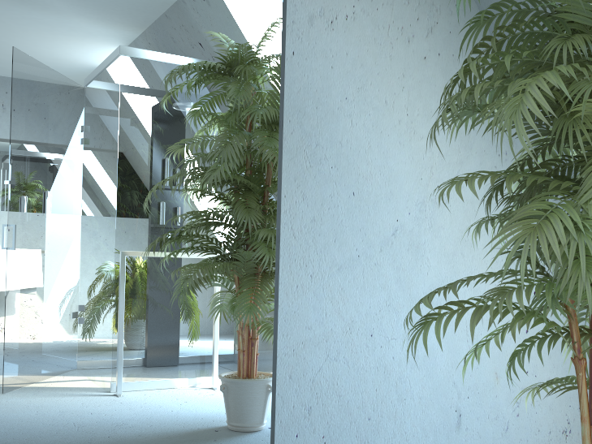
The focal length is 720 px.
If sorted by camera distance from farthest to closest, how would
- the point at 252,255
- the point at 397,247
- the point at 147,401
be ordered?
the point at 397,247
the point at 252,255
the point at 147,401

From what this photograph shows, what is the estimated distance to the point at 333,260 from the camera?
2.54 m

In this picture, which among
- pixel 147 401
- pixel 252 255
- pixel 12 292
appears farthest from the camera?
pixel 252 255

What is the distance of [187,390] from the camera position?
90.5 inches

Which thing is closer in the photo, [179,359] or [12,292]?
[12,292]

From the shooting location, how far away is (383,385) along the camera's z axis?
263 centimetres

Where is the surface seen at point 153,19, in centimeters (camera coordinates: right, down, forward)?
(-44, -63, 229)

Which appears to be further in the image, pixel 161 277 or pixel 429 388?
pixel 429 388

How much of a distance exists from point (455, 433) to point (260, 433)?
846mm

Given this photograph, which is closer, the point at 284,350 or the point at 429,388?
the point at 284,350

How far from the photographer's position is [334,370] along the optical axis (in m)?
2.53

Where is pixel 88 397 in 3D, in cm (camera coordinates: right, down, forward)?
(-62, 52, 215)

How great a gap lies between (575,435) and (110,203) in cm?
224

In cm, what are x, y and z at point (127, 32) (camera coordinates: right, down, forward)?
(-51, -57, 225)

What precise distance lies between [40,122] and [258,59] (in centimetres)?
74

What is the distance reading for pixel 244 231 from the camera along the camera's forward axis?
2.41 metres

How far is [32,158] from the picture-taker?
211 cm

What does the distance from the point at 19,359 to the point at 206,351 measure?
56 centimetres

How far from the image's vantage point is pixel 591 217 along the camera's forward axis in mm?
1377

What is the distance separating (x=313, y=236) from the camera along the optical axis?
251 centimetres

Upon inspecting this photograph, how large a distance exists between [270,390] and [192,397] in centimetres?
28

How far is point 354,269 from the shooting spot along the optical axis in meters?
2.58

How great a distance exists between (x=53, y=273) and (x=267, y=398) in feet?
2.66
